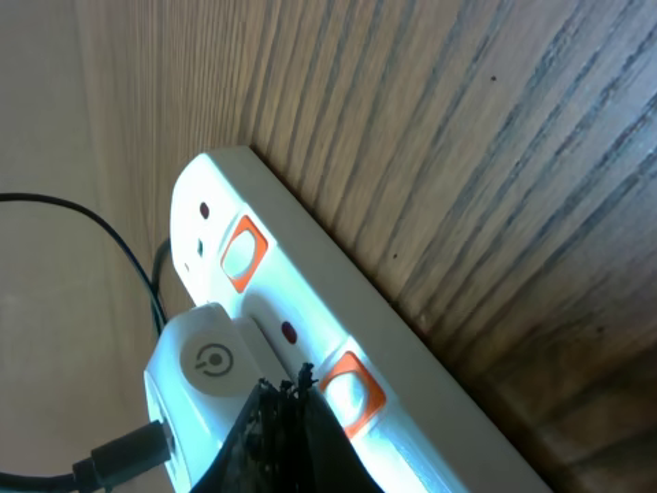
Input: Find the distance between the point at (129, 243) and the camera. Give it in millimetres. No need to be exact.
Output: As far as I can tell, the point at (129, 243) is 374 millimeters from the camera.
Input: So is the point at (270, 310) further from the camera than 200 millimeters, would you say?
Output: no
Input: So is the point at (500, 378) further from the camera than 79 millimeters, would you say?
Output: yes
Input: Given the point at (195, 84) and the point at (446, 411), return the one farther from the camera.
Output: Of the point at (195, 84) and the point at (446, 411), the one with the larger depth is the point at (195, 84).
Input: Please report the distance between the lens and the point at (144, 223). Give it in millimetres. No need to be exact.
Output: The photo places the point at (144, 223) at a depth of 323 millimeters.
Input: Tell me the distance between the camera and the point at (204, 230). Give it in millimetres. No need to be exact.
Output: From where the picture was taken, the point at (204, 230) is about 156 millimeters away.
